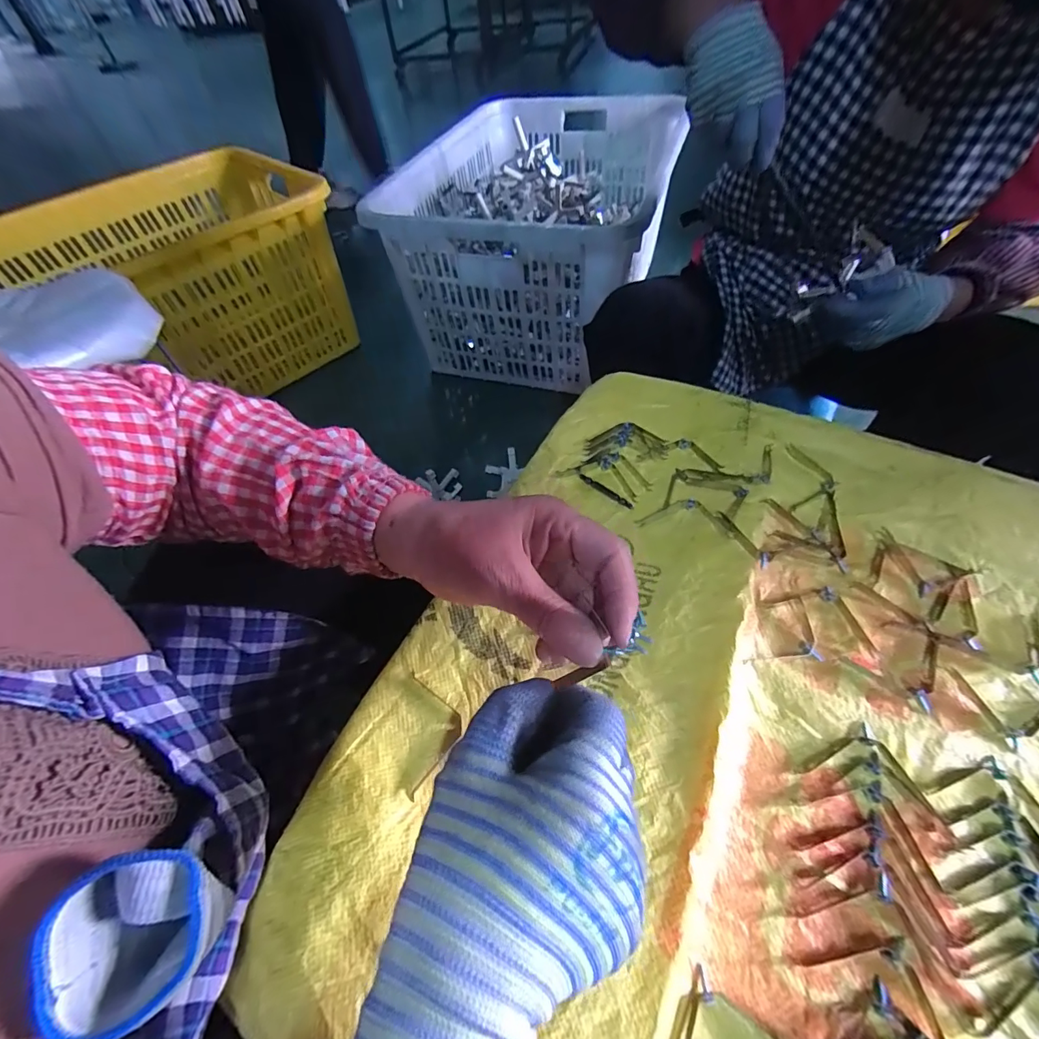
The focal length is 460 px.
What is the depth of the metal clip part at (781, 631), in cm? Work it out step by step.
Opposite edges: (753, 633), (814, 633)
Real span ≈ 4.5 cm
Span in the image = 814 - 753 = 61 px
Distance from the camera = focal length * real span / span in the image = 460 * 4.5 / 61 = 33.9 cm
